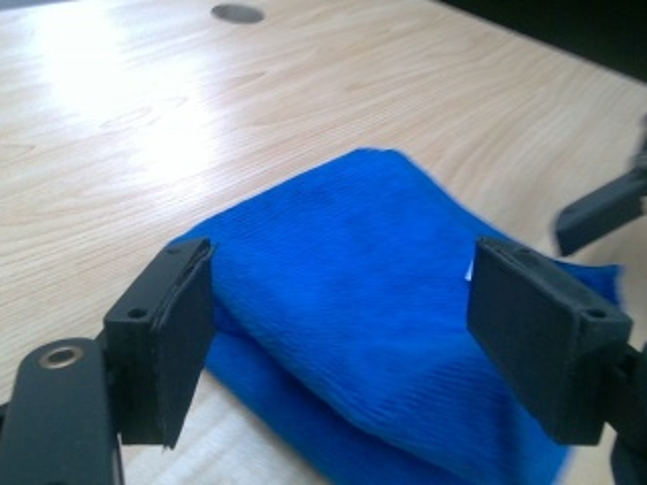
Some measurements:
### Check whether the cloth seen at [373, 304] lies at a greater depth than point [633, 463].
Yes

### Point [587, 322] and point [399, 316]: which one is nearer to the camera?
point [587, 322]

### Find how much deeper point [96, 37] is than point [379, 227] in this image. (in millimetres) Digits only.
112

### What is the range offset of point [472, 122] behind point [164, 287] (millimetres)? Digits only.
255

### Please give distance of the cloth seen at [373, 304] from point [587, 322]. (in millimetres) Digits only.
115

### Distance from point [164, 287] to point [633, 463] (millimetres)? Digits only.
77

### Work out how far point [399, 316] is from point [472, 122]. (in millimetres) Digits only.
207

